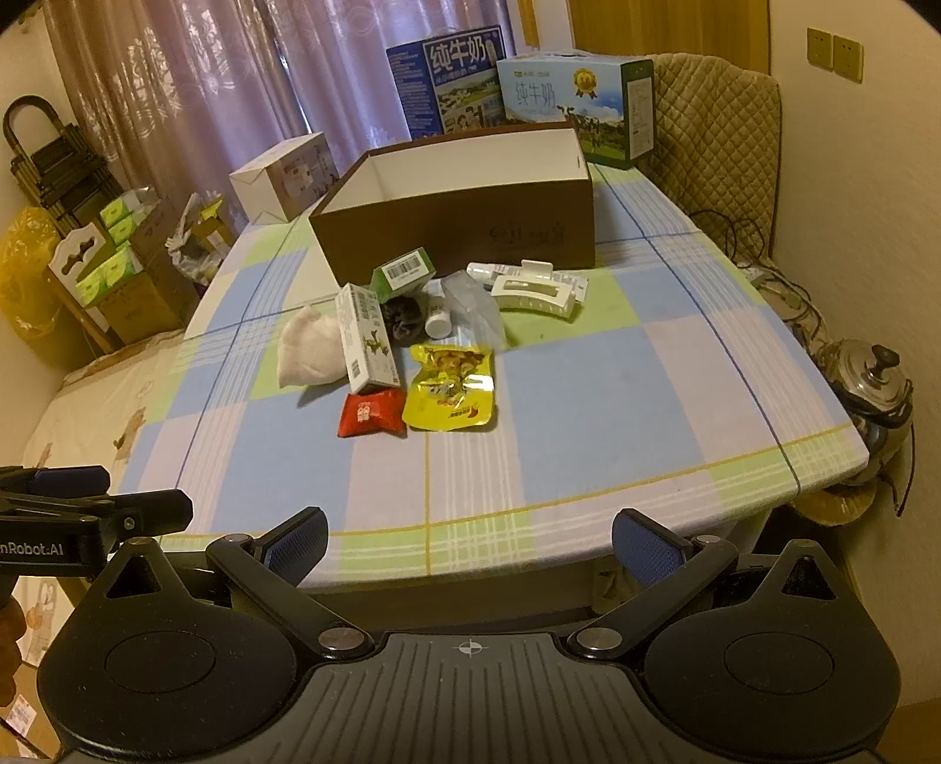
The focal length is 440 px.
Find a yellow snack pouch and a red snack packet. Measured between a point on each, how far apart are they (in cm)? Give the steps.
Yellow snack pouch: pixel (451, 387), depth ≈ 39.7 cm
Red snack packet: pixel (371, 412), depth ≈ 38.7 cm
Difference across the image ≈ 7.5 cm
Depth difference = 39.7 − 38.7 = 1.0 cm
Straight-line distance = √(difference across the image² + depth difference²) = √(7.5² + 1.0²) = 7.6 cm
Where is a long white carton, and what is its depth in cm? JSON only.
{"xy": [365, 334], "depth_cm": 41.4}
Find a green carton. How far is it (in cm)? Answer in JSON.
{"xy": [405, 272], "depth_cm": 42.1}
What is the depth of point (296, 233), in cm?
74.2
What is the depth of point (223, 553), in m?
0.077
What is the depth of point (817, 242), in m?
0.729
